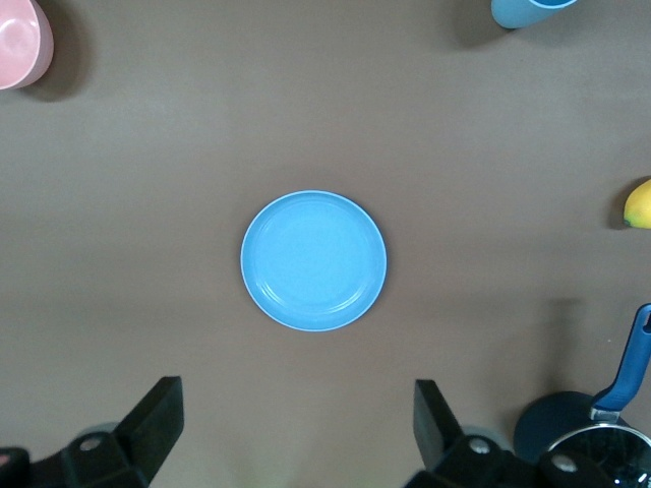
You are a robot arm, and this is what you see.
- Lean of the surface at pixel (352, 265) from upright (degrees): 88
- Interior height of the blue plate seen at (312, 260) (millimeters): 12
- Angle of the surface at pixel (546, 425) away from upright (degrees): 2
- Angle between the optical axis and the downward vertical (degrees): 13
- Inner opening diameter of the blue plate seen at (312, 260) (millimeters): 187
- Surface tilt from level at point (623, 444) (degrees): 8
